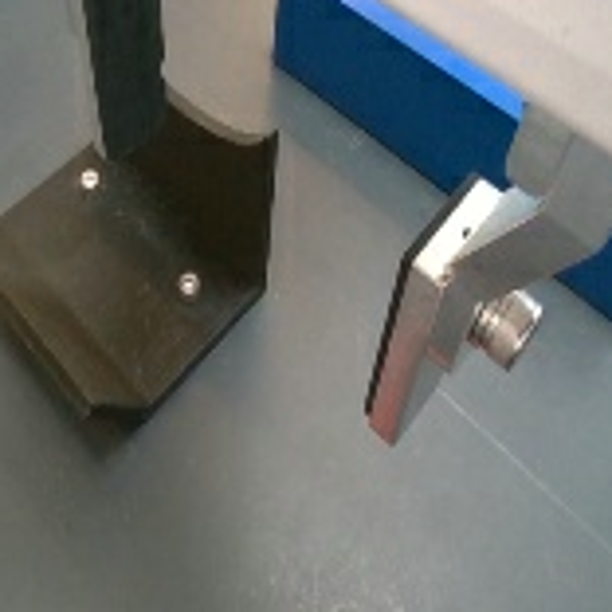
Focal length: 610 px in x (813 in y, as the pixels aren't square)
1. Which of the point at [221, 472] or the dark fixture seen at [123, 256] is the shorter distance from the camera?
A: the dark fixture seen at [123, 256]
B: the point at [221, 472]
B
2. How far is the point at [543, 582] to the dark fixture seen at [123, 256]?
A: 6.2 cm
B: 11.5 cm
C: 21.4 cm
C
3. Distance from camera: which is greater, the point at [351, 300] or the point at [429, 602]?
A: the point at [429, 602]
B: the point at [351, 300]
B
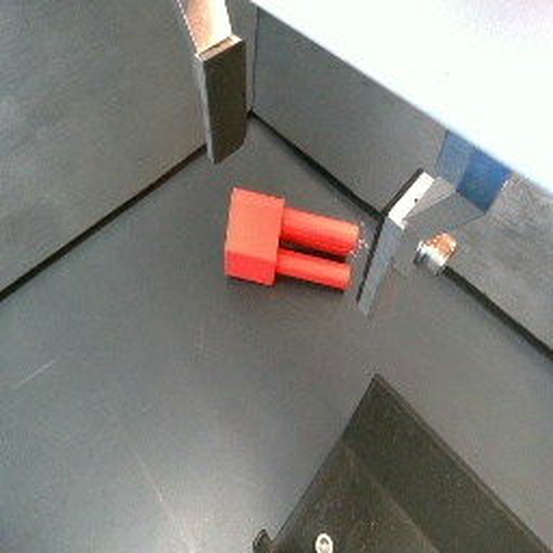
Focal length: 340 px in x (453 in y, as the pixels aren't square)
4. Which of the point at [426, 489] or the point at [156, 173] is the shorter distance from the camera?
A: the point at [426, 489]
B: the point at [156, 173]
A
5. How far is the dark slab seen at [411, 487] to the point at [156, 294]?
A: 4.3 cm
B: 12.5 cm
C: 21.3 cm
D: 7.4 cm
C
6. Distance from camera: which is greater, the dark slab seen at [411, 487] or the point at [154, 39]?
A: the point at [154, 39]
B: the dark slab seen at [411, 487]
A
